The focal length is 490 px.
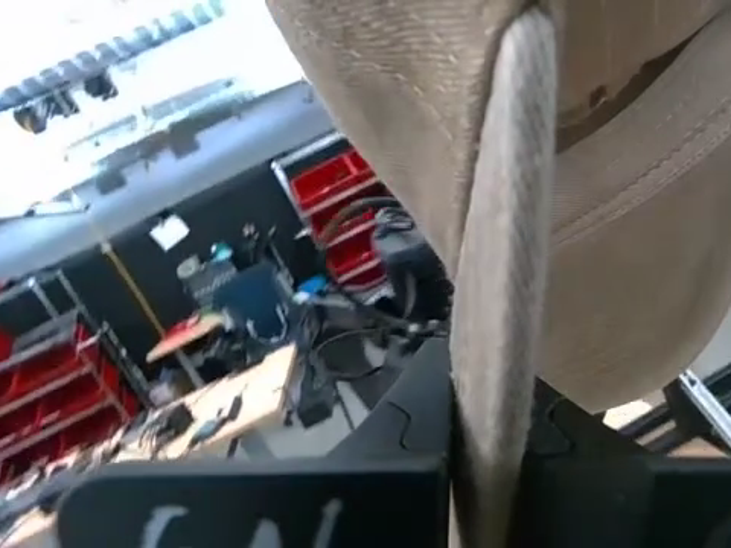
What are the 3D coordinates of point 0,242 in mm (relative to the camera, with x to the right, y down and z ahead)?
(-3127, -269, 4557)

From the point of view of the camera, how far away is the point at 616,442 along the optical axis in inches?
2.36

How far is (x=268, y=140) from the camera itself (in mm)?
4774

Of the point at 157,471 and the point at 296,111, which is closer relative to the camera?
the point at 157,471

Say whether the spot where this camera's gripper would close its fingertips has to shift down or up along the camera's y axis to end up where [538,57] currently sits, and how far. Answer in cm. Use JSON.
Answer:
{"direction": "up", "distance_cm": 4.9}

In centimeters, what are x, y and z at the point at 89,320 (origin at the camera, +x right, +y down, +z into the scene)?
(-245.8, 41.7, 465.5)

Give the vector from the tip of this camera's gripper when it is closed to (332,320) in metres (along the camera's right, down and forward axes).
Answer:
(-0.063, 0.042, 0.557)

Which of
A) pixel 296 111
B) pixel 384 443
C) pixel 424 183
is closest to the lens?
pixel 384 443

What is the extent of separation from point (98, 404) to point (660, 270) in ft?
16.978

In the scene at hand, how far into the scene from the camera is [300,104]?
4793mm

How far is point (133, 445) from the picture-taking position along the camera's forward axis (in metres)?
2.138

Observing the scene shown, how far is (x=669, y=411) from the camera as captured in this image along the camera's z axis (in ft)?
2.327

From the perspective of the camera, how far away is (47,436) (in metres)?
4.497

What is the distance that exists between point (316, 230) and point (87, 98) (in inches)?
83.54

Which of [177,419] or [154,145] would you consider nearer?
[177,419]

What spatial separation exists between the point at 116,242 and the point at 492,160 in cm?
512.6

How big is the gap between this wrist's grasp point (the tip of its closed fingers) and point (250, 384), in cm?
225.8

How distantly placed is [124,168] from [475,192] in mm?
5137

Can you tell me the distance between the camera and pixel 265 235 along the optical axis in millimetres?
4808

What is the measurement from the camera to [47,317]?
4.584m

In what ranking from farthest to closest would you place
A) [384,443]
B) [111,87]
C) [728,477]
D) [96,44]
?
[111,87] > [96,44] > [384,443] > [728,477]

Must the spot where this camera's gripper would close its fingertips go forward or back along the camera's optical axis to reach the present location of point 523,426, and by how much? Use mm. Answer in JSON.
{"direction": "back", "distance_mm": 43}

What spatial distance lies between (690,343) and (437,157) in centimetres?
11.2

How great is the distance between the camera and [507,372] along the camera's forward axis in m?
0.068

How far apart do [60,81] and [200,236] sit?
164.8 centimetres

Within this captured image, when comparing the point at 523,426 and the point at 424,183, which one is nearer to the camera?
the point at 523,426

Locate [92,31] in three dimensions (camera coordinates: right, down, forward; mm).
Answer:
(-1840, -1648, 3530)
